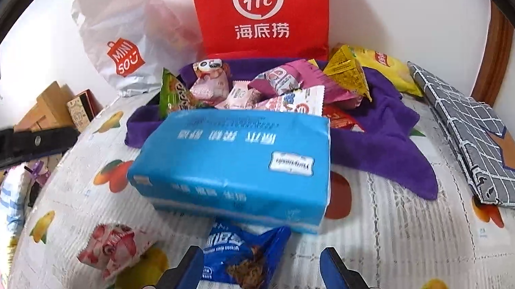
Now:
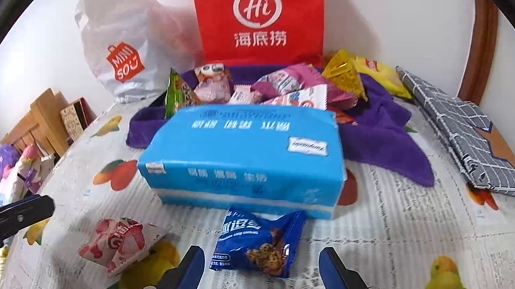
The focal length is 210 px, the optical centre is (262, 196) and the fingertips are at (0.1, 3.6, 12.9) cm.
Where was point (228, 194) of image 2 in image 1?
[213, 206]
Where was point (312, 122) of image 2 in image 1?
[303, 132]
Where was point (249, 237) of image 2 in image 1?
[230, 252]
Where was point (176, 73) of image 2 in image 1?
[170, 73]
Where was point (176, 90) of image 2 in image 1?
[170, 91]
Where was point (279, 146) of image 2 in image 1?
[261, 162]
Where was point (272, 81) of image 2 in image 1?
[269, 79]
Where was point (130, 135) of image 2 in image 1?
[128, 135]
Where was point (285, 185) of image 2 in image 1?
[265, 204]
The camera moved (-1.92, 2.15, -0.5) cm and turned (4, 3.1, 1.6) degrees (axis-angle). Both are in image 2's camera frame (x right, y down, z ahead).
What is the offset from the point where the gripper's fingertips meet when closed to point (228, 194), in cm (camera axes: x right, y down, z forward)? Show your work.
In image 1: (213, 206)
Lens distortion: small
Without the rotation = (213, 206) rotated by (-4, -3.1, -1.6) degrees = (201, 223)
Shift in y = 223 - 194 = 29 px
Pixels from centre = 223 - 196 = 27 px
Depth = (focal length * move down - pixels from centre * move ahead) / shift = (210 * 2.15 - 27 * (-0.5)) / 29 = (451.5 - (-13.5)) / 29 = 465 / 29 = 16.0 cm
Right of the camera = (x - centre x) * depth / focal length = (228 - 262) * 16.0 / 210 = -2.6 cm
Down from the camera = (y - centre y) * depth / focal length = (194 - 196) * 16.0 / 210 = -0.2 cm
From the fingertips = (right, down, depth) - fingertips = (-2.6, -0.2, 16.0) - (0.1, 3.6, 12.9) = (-2.7, -3.8, 3.1) cm
Between the fingers? no
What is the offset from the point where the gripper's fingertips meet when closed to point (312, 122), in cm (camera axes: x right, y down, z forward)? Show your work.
In image 1: (303, 132)
Lens distortion: too large to triangulate
Depth ~ 15.0 cm
Right of the camera ~ 3.9 cm
Down from the camera ~ -5.6 cm
From the fingertips = (right, down, depth) - fingertips = (3.9, -5.6, 15.0) - (0.1, 3.6, 12.9) = (3.8, -9.2, 2.1) cm
Between the fingers? no
